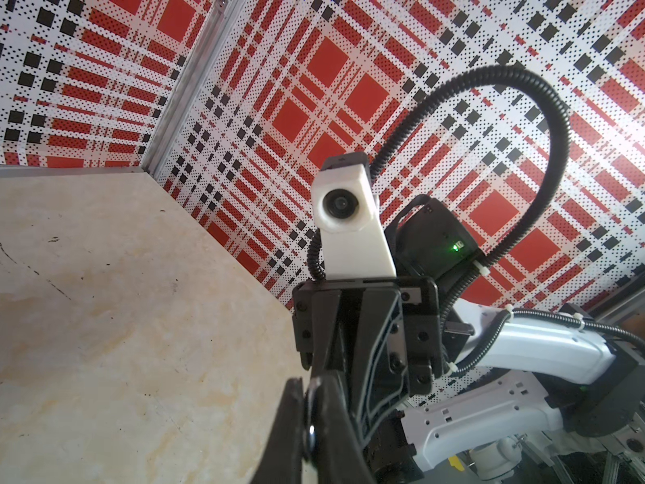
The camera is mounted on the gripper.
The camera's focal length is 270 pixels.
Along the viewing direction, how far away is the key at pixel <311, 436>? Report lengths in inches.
The depth is 2.9 in.
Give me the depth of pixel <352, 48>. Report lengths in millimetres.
Its depth is about 585 mm.
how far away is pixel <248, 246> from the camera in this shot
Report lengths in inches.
Its depth is about 29.6 in.
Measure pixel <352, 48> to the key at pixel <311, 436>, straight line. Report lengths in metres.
It comes to 0.676 m.
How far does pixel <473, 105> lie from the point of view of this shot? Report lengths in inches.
Close to 22.3 in.
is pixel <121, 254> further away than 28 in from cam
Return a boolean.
False
